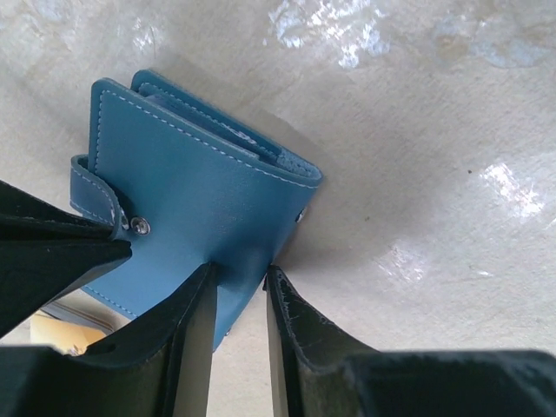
[INFO] remaining stroke from the jaw tips to the card holder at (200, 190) (centimetres): 1
[INFO] the card holder left-right relation to gripper: left
